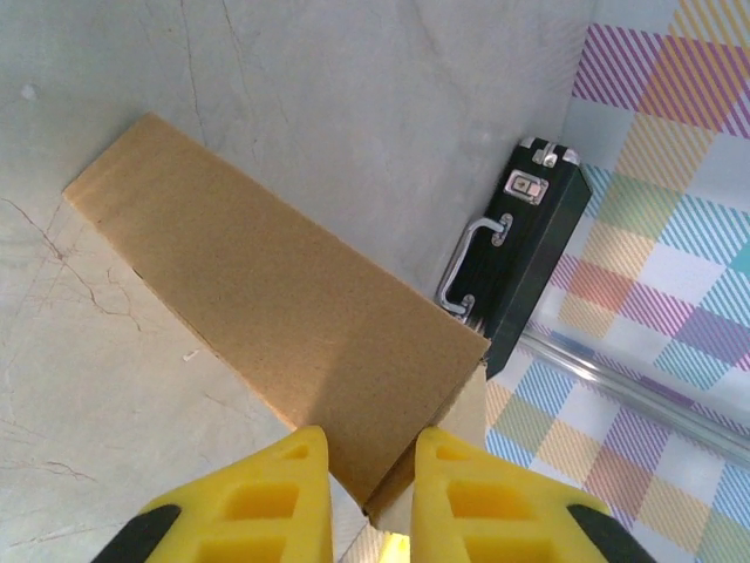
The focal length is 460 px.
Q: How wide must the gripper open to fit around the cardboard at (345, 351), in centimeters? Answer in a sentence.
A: A grasp on the cardboard at (345, 351) requires a jaw opening of about 4 centimeters.
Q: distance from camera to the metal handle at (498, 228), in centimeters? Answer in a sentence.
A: Along the camera's viewing axis, the metal handle at (498, 228) is 48 centimeters out.
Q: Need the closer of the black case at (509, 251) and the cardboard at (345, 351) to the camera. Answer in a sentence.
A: Of the black case at (509, 251) and the cardboard at (345, 351), the shallower in depth is the cardboard.
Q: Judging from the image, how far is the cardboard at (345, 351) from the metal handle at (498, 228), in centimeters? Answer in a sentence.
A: Between the cardboard at (345, 351) and the metal handle at (498, 228), the distance is 41 centimeters.
